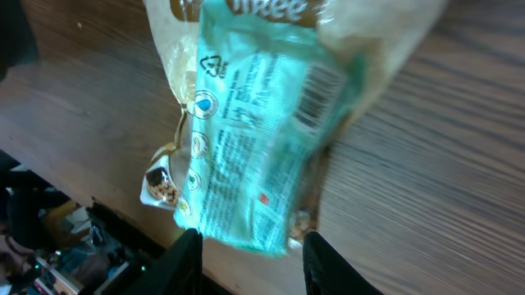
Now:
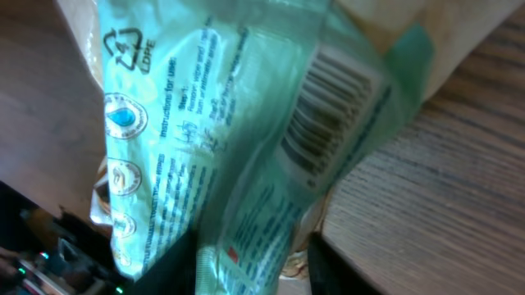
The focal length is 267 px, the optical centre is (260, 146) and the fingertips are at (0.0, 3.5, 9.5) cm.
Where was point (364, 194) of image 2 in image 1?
[337, 175]
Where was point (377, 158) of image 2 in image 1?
[343, 149]
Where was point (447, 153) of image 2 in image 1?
[384, 145]
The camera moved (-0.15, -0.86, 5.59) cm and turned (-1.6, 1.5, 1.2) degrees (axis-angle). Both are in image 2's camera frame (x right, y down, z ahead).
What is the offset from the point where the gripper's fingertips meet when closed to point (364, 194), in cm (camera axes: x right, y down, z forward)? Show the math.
Match in image 1: (337, 175)
Lens distortion: small
With the camera's turn undone = (337, 175) rotated by (1.6, -1.5, -1.2) degrees = (330, 166)
Disparity in x = 330 - 364 = -34 px
Pixels from centre = 330 - 260 = 70 px
Depth = (focal length * move right - pixels from centre * move ahead) / disparity = (267 * (-0.15) - 70 * 5.59) / (-34) = (-40.05 - 391.3) / (-34) = -431.35 / (-34) = 12.7 cm
Right of the camera = (x - centre x) * depth / focal length = (364 - 260) * 12.7 / 267 = 4.9 cm
Down from the camera = (y - centre y) * depth / focal length = (194 - 146) * 12.7 / 267 = 2.3 cm
Offset = (right, down, depth) - fingertips = (4.9, 2.3, 12.7) - (0.0, 3.5, 9.5) = (4.9, -1.2, 3.2) cm
Between the fingers? no
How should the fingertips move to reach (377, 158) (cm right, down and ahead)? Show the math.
Match in image 1: (343, 149)
Lens distortion: small
With the camera's turn undone = (343, 149) rotated by (1.6, -1.5, -1.2) degrees = (335, 140)
Disparity in x = 335 - 377 = -42 px
Pixels from centre = 335 - 260 = 75 px
Depth = (focal length * move right - pixels from centre * move ahead) / disparity = (267 * (-0.15) - 75 * 5.59) / (-42) = (-40.05 - 419.25) / (-42) = -459.3 / (-42) = 10.9 cm
Right of the camera = (x - centre x) * depth / focal length = (377 - 260) * 10.9 / 267 = 4.8 cm
Down from the camera = (y - centre y) * depth / focal length = (158 - 146) * 10.9 / 267 = 0.5 cm
Offset = (right, down, depth) - fingertips = (4.8, 0.5, 10.9) - (0.0, 3.5, 9.5) = (4.8, -3.0, 1.4) cm
Between the fingers? no
